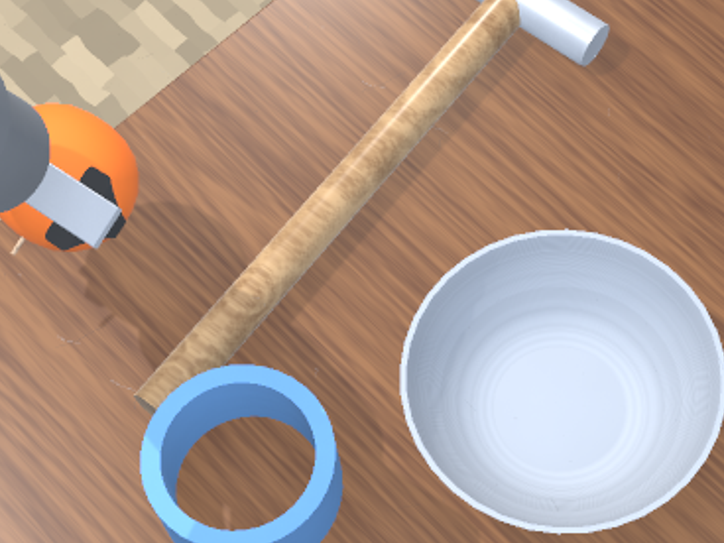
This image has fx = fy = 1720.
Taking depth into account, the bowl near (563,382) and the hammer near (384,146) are 161 mm apart.
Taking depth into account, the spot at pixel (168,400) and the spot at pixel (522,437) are 181 mm apart.
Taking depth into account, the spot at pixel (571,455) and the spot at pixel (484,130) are 197 mm apart.
